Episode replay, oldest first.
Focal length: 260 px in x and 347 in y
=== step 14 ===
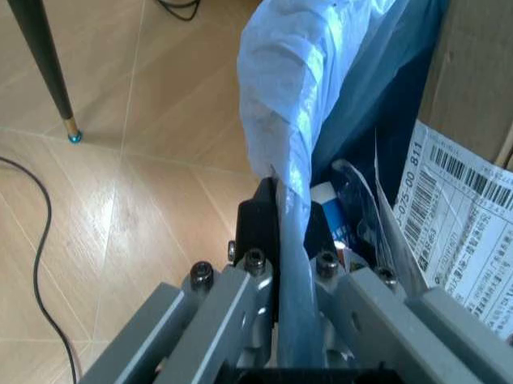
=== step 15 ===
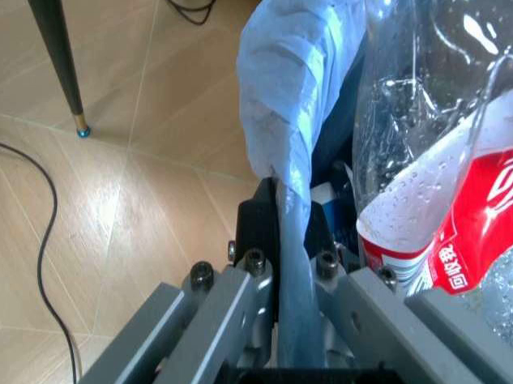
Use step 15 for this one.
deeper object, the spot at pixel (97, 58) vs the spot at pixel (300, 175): the spot at pixel (97, 58)
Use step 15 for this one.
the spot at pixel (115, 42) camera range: 79.3 cm
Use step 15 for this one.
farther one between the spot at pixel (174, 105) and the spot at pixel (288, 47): the spot at pixel (174, 105)
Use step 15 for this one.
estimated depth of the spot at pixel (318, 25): 12.9 cm
